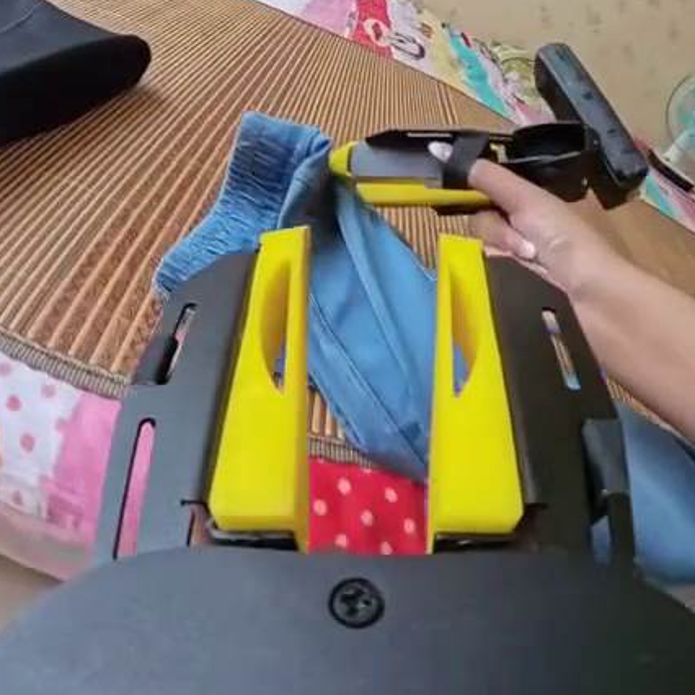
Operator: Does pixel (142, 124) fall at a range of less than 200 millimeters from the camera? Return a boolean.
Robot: False
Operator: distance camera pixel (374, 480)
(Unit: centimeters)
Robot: 31.9 centimeters
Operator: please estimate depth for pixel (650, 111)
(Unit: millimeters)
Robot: 1626 millimeters
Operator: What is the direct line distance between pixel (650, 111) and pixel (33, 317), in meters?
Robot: 2.326 meters
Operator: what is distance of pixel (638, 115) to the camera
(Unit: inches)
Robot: 64.8 inches
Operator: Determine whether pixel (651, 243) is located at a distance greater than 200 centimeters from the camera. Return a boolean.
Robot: False
